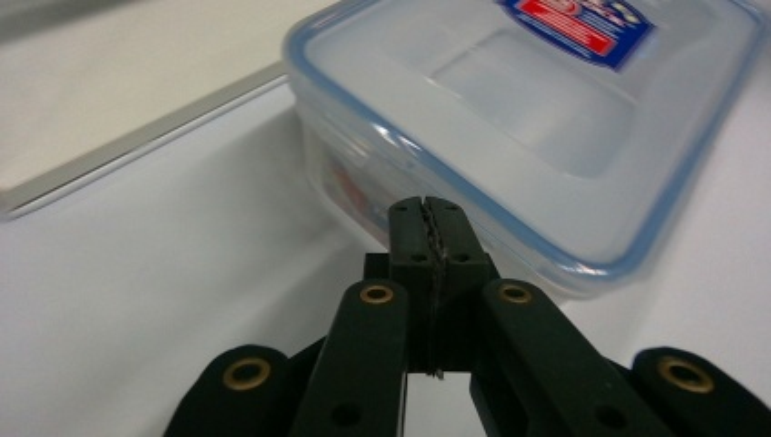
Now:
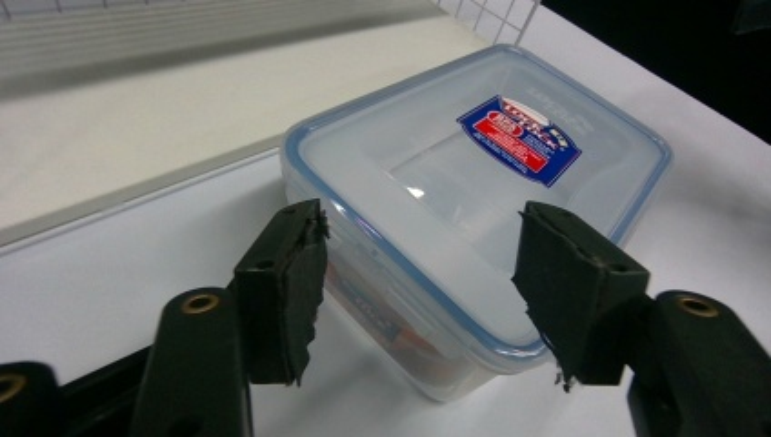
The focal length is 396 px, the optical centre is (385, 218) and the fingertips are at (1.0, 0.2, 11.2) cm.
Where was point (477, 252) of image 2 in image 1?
[538, 156]
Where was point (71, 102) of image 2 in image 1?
[74, 38]
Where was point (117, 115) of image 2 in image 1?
[124, 47]
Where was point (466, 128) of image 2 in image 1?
[507, 10]
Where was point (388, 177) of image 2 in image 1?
[428, 82]
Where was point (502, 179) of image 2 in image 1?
[561, 67]
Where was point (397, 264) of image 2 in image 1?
[442, 179]
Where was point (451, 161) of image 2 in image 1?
[498, 51]
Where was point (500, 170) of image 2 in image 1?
[558, 56]
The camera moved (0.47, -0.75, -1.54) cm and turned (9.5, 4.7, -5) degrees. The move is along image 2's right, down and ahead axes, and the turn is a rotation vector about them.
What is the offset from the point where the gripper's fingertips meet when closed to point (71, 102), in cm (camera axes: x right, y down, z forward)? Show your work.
In image 1: (74, 38)
Lens distortion: small
With the camera's turn undone = (74, 38) rotated by (-9.5, -4.7, 5) degrees = (56, 76)
Parallax in y = 76 − 102 = -26 px
Pixels from centre = 76 − 218 = -142 px
Depth = (focal length × move down − pixels from centre × move ahead) ÷ parallax = (396 × (-0.75) − (-142) × (-1.54)) ÷ (-26) = (-297 − 218.68) ÷ (-26) = -515.68 ÷ (-26) = 19.8 cm
Right of the camera ≈ -15.9 cm
Down from the camera ≈ -5.9 cm
Offset = (right, down, depth) − fingertips = (-15.9, -5.9, 19.8) − (1.0, 0.2, 11.2) = (-16.9, -6.1, 8.6) cm
Between the fingers? no
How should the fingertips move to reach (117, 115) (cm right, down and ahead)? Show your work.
In image 1: (124, 47)
Lens distortion: small
With the camera's turn undone = (124, 47) rotated by (-9.5, -4.7, 5) degrees = (106, 90)
Parallax in y = 90 − 115 = -25 px
Pixels from centre = 90 − 218 = -128 px
Depth = (focal length × move down − pixels from centre × move ahead) ÷ parallax = (396 × (-0.75) − (-128) × (-1.54)) ÷ (-25) = (-297 − 197.12) ÷ (-25) = -494.12 ÷ (-25) = 19.8 cm
Right of the camera ≈ -13.6 cm
Down from the camera ≈ -5.2 cm
Offset = (right, down, depth) − fingertips = (-13.6, -5.2, 19.8) − (1.0, 0.2, 11.2) = (-14.6, -5.4, 8.6) cm
Between the fingers? no
